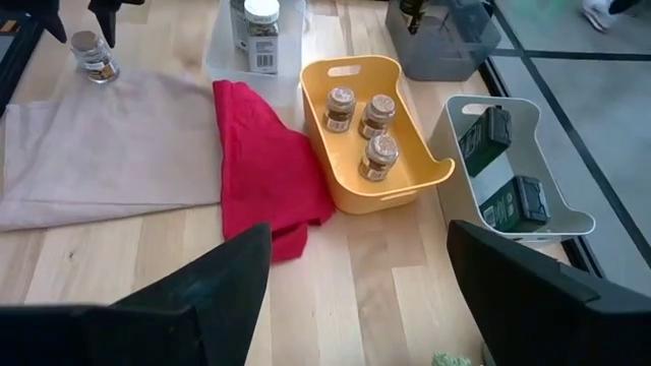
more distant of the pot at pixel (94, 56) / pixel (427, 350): the pot at pixel (94, 56)
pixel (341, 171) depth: 44.1cm
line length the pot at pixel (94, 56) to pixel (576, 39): 290.3cm
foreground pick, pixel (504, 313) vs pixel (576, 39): pixel (504, 313)
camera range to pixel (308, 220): 38.3cm
